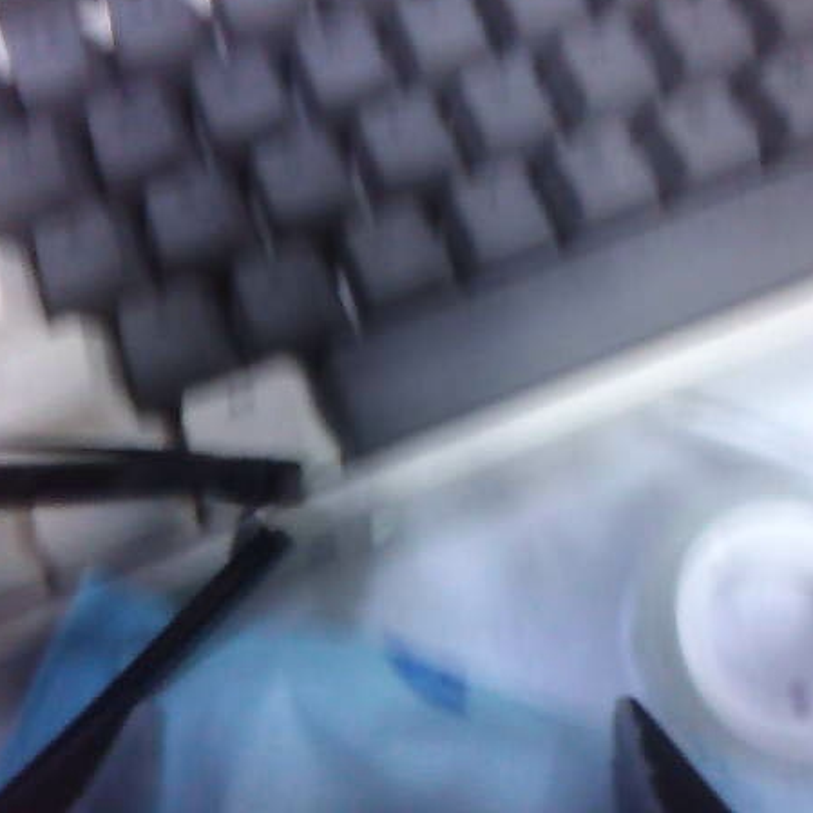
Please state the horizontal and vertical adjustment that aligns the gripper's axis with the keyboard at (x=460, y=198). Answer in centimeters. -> right by 0.9 / up by 4.0
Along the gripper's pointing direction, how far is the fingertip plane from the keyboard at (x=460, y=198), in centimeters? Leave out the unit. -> 6.8
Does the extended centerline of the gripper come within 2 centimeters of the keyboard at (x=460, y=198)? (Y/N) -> N
